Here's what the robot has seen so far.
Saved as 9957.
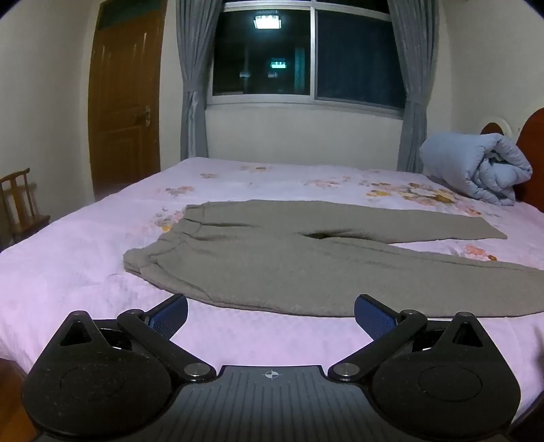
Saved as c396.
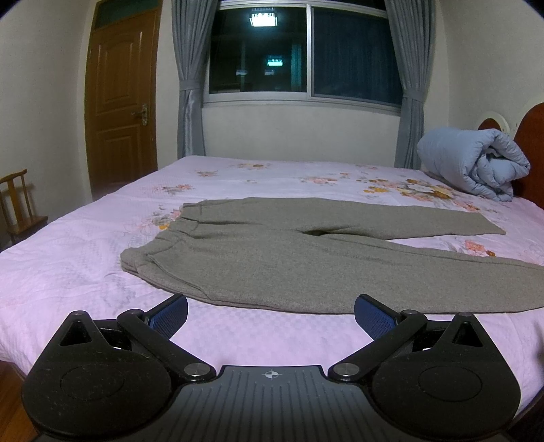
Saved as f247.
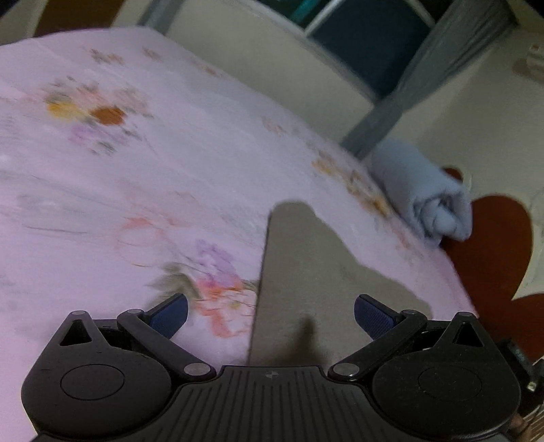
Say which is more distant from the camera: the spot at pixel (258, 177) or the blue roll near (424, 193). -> the blue roll near (424, 193)
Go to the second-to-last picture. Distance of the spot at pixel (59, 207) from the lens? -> 1.64 m
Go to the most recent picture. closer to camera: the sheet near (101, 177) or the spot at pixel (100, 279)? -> the spot at pixel (100, 279)
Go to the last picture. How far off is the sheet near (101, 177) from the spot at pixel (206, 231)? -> 0.12 m
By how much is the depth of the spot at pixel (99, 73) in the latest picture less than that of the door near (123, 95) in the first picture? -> 1.38 m
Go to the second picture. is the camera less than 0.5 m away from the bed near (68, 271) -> yes
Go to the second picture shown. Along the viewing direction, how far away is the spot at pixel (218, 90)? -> 1.75 m
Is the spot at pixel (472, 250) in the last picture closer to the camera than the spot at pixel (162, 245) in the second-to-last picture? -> no
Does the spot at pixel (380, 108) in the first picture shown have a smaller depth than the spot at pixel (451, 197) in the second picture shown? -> no
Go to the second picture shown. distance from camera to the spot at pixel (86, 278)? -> 0.25 m
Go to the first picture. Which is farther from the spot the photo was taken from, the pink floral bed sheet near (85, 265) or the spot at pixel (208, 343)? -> the pink floral bed sheet near (85, 265)
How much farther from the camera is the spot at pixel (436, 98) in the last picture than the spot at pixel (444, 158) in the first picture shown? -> 0.53 m
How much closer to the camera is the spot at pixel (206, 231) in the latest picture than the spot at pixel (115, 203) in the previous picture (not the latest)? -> 0.30 m
